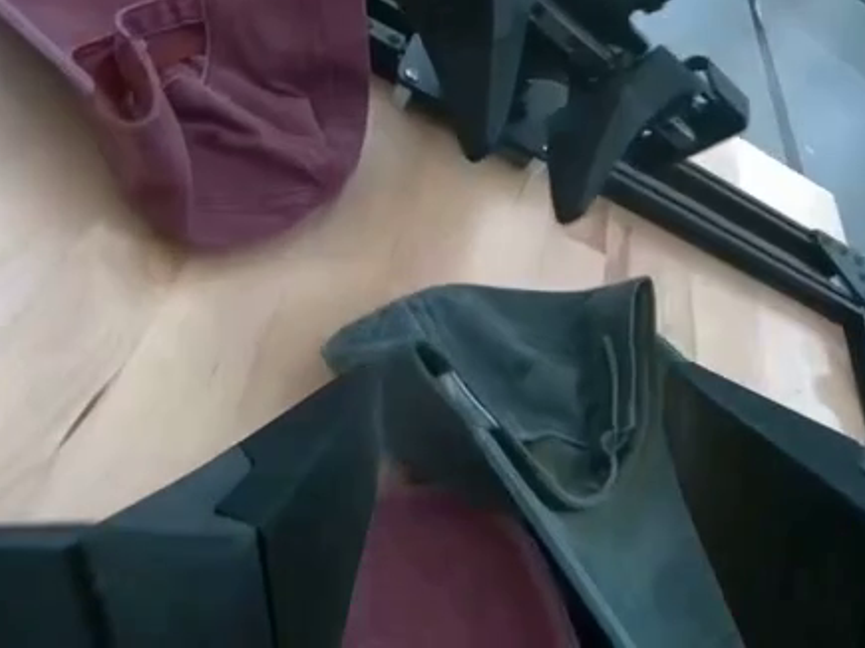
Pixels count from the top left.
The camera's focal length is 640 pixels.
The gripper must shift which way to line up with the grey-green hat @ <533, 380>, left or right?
Right.
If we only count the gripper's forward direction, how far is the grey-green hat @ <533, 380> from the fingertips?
8.0 inches.
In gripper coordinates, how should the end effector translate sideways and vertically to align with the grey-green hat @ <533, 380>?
Right: 1.3 inches / down: 4.2 inches.
